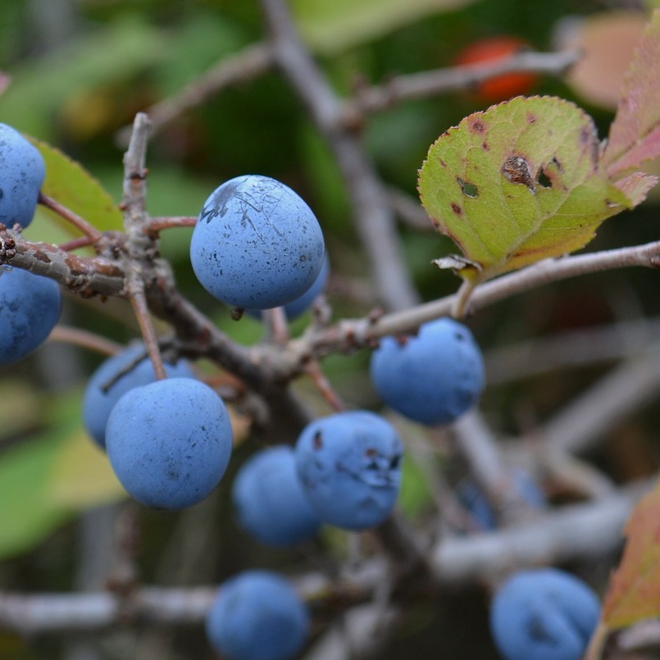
the leaf with holes at 521,184 span across ... 16mm
measured depth of the leaf with holes at 521,184 ... 127mm
